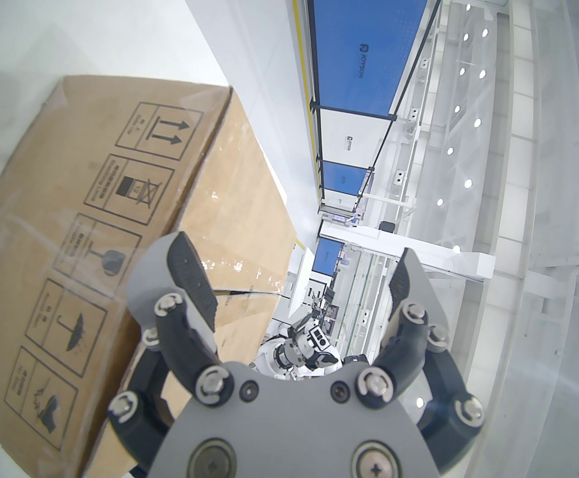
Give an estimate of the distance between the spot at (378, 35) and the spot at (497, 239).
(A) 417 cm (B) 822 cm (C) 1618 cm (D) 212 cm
(A) 417 cm
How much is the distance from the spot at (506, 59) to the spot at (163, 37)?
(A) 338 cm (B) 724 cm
(B) 724 cm
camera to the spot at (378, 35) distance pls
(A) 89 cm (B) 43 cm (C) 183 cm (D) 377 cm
(C) 183 cm
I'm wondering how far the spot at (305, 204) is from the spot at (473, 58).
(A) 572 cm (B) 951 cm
(A) 572 cm
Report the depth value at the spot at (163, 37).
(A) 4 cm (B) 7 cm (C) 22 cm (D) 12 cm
(C) 22 cm
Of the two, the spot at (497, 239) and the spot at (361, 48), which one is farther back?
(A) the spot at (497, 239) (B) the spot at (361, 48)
(A) the spot at (497, 239)
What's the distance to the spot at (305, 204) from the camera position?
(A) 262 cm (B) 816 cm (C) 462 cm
(C) 462 cm
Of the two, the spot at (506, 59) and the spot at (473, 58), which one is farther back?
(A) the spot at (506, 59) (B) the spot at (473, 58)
(B) the spot at (473, 58)
